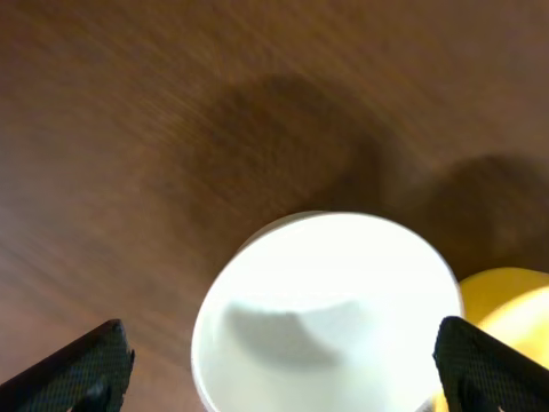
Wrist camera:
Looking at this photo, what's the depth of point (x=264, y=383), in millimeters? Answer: 198 millimeters
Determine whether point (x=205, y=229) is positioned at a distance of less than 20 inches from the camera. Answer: Yes
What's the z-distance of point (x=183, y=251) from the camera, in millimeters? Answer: 191 millimeters
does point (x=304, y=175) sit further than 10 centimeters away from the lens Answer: Yes
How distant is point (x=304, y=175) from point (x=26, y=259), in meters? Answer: 0.142 meters
